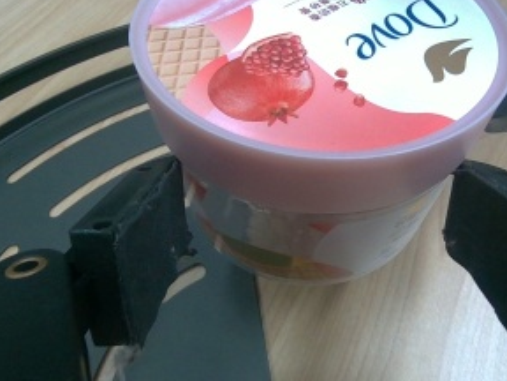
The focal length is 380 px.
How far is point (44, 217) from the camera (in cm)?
20.2
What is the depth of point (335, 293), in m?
0.173
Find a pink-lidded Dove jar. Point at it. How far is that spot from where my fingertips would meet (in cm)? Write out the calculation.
Where the fingertips would meet: at (314, 194), depth ≈ 11.4 cm
Pink-lidded Dove jar: at (326, 66), depth ≈ 8.0 cm
Ahead = object depth − fingertip depth = 8.0 − 11.4 = -3.4 cm
Right of the fingertips ≈ 0.0 cm
Down from the fingertips ≈ -2.9 cm
Straight-line distance = √(ahead² + right² + down²) = √((-3.4)² + 0.0² + (-2.9)²) = 4.5 cm
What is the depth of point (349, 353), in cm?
15.9
